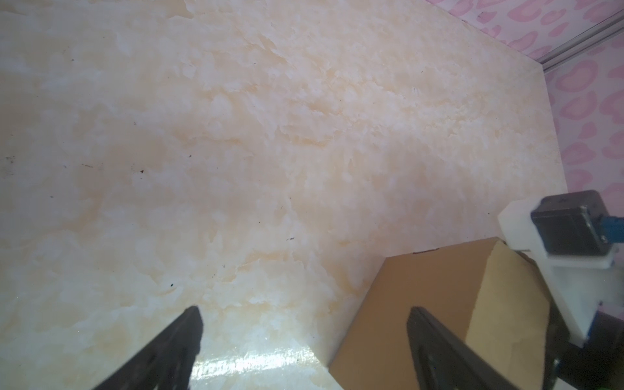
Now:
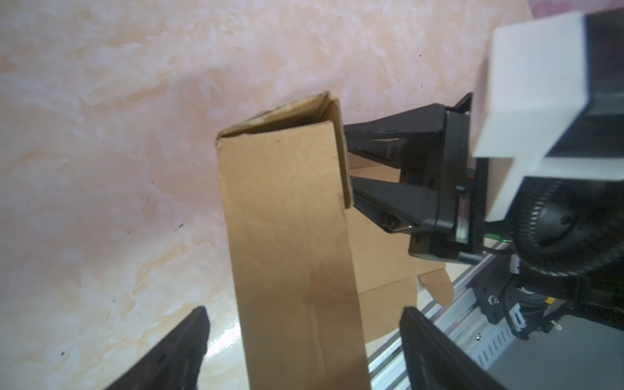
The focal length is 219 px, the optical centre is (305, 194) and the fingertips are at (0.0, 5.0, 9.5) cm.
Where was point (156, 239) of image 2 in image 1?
[272, 238]
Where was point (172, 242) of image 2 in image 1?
[281, 247]
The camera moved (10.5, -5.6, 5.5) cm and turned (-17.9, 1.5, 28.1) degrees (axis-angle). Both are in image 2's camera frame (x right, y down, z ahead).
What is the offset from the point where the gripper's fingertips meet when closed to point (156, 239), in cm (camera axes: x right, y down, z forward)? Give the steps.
Match in image 1: (272, 238)
Lens distortion: small
Without the rotation = (272, 238) rotated by (17.9, -1.5, -28.1) degrees = (275, 183)
Shift in x = 275 - 156 = 119 px
Pixels from centre = 275 - 305 = -30 px
Depth = (focal length * move right - pixels from centre * move ahead) / shift = (219 * 10.5 - (-30) * 5.5) / 119 = (2299.5 - (-165)) / 119 = 2464.5 / 119 = 20.7 cm
Right of the camera ≈ -14.1 cm
Down from the camera ≈ 4.0 cm
Offset = (right, down, depth) - fingertips = (-14.1, 4.0, 20.7) - (0.0, 5.0, 9.5) = (-14.1, -1.0, 11.2) cm
Between the fingers? no
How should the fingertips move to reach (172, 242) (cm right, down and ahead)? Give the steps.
Match in image 1: (281, 247)
Lens distortion: small
Without the rotation = (281, 247) rotated by (17.9, -1.5, -28.1) degrees = (287, 186)
Shift in x = 287 - 172 = 115 px
Pixels from centre = 287 - 305 = -18 px
Depth = (focal length * move right - pixels from centre * move ahead) / shift = (219 * 10.5 - (-18) * 5.5) / 115 = (2299.5 - (-99)) / 115 = 2398.5 / 115 = 20.9 cm
Right of the camera ≈ -12.6 cm
Down from the camera ≈ 4.3 cm
Offset = (right, down, depth) - fingertips = (-12.6, 4.3, 20.9) - (0.0, 5.0, 9.5) = (-12.6, -0.7, 11.4) cm
Between the fingers? no
